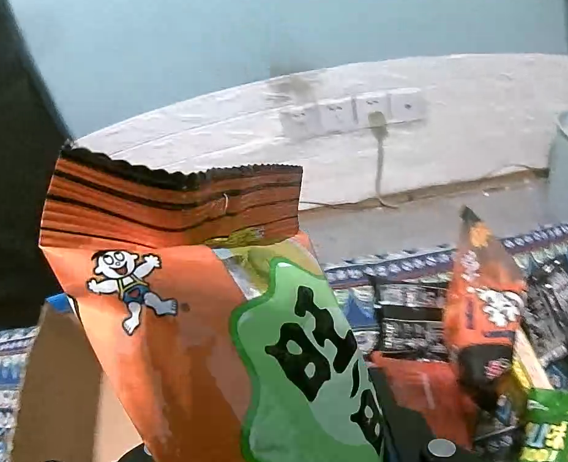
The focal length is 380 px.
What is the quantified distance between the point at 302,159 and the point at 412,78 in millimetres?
338

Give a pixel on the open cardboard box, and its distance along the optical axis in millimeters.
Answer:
(67, 418), 300 millimeters

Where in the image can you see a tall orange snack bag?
(232,393)

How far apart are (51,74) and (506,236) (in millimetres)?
932

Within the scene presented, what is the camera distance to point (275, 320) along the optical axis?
75 mm

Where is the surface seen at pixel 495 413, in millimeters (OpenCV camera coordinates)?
(192, 159, 271)

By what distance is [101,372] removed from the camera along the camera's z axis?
387mm

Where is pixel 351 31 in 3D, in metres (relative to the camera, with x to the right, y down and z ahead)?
(0.138, -0.430, 0.716)

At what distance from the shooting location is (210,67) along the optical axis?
75.4cm

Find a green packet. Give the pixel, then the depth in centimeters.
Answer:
(557, 430), 18.3 centimeters

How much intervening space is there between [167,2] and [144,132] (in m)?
0.318

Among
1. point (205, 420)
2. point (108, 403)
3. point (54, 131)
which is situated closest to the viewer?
point (205, 420)

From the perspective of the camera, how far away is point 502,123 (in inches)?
34.04

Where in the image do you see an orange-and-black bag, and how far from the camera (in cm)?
(483,320), 25.2 cm

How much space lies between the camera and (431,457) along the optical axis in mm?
67

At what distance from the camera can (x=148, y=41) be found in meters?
0.693

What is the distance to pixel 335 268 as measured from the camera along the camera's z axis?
398 mm

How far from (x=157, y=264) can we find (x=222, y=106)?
809mm

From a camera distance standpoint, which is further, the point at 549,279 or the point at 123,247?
the point at 549,279

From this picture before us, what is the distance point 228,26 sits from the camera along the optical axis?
2.281 ft

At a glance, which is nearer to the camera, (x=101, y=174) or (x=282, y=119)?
(x=101, y=174)
